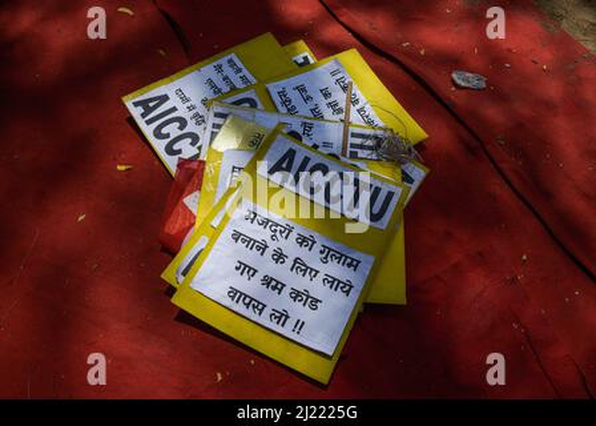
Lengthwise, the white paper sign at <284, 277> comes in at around 0.29 m.
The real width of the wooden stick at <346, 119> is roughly 0.01 m.
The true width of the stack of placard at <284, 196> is 0.70 m.
